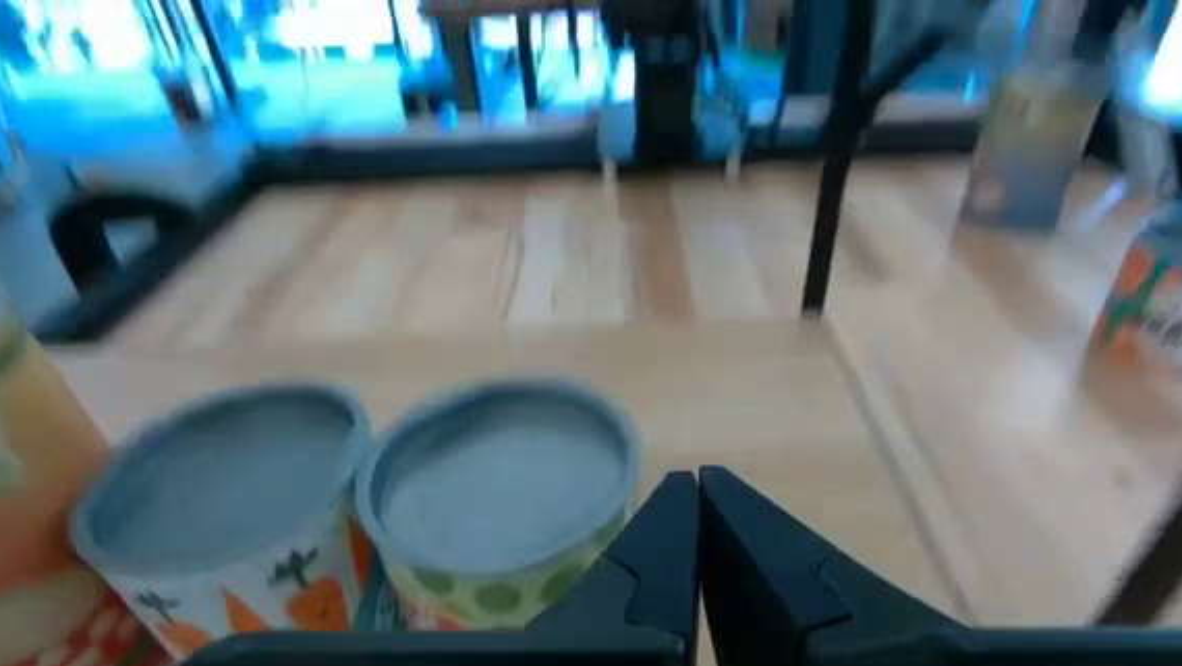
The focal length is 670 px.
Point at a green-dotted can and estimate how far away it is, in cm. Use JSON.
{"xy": [496, 486], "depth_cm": 16.4}
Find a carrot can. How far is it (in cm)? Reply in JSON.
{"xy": [216, 530], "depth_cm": 15.4}
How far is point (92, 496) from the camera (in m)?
0.151
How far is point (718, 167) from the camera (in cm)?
58.5
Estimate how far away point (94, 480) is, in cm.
15.5
